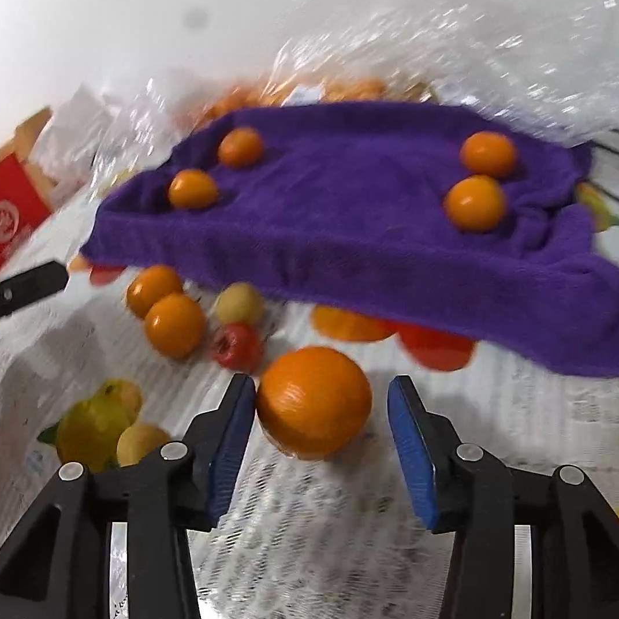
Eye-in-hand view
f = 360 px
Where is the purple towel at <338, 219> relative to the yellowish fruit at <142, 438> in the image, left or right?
Right.

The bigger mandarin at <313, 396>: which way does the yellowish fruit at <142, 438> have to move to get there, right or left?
Right.

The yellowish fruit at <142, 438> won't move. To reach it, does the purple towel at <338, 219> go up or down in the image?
Down.

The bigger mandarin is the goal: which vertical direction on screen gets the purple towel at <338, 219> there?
Down.

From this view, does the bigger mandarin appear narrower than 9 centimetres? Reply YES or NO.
YES.

